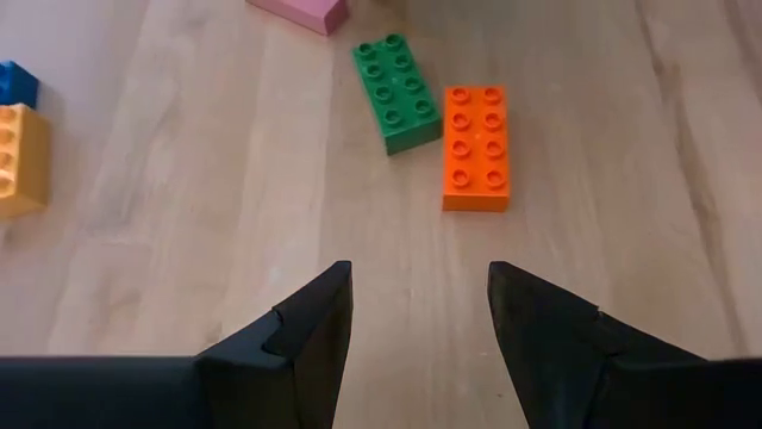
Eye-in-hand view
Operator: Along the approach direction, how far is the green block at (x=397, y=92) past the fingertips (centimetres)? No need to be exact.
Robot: 12 centimetres
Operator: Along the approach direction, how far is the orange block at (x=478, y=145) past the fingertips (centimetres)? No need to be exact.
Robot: 9 centimetres
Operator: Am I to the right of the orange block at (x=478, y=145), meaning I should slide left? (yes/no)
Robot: no
